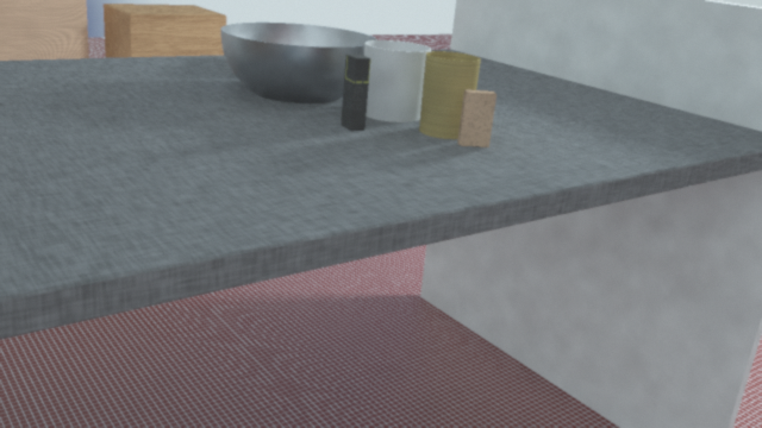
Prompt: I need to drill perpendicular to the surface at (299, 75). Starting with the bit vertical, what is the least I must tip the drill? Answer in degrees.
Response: 68°

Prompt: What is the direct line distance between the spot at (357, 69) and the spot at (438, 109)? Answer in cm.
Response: 11.0 cm

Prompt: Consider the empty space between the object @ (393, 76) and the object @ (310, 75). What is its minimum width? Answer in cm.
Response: 0.5 cm

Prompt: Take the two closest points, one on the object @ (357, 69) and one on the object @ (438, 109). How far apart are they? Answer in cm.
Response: 7.0 cm

